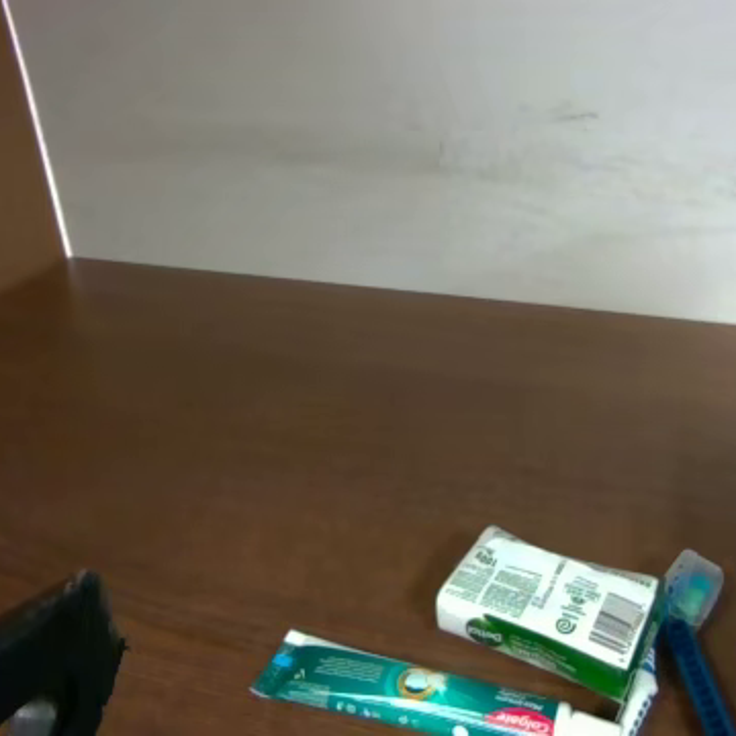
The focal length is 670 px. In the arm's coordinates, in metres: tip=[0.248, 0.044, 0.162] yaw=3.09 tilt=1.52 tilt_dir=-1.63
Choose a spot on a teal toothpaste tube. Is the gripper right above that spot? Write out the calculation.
Teal toothpaste tube: pixel (324, 675)
Where the gripper would land: below the picture
Error right in the picture ≈ -0.043 m
Error up in the picture ≈ 0.109 m
Picture right, in the arm's axes = (cos(yaw), sin(yaw)) = (cos(3.09), sin(3.09)) = (-0.999, 0.052)
Picture up, in the arm's axes = (-sin(yaw), cos(yaw)) = (-0.052, -0.999)
Move = error right × picture right + error up × picture up = -0.043 × (-0.999, 0.052) + 0.109 × (-0.052, -0.999) = (0.037, -0.111) m
Target = tip + move = (0.248, 0.044) + (0.037, -0.111) = (0.285, -0.067) m
Length of the move = √(0.037² + (-0.111)²) = 0.117 m
Lined up (within 0.02 m)? 0.117 ≥ 0.02, so no
